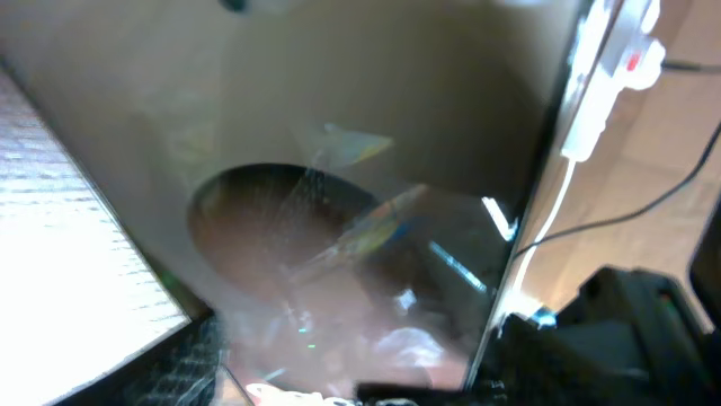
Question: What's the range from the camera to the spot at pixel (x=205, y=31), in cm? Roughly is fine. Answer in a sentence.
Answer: The estimated depth of the spot at pixel (x=205, y=31) from the camera is 13 cm.

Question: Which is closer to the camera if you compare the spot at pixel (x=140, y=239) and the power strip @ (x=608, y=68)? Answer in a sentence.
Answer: In this photo, of the spot at pixel (x=140, y=239) and the power strip @ (x=608, y=68), the one closer to the camera is the spot at pixel (x=140, y=239).

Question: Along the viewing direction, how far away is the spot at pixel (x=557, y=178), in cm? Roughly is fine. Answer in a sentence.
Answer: The depth of the spot at pixel (x=557, y=178) is 54 cm.

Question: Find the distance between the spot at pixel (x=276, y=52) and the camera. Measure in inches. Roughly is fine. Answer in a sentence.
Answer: From the lens, the spot at pixel (x=276, y=52) is about 6 in away.

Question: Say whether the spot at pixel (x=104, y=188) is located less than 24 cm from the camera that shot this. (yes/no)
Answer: yes

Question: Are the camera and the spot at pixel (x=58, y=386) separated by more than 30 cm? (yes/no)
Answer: no

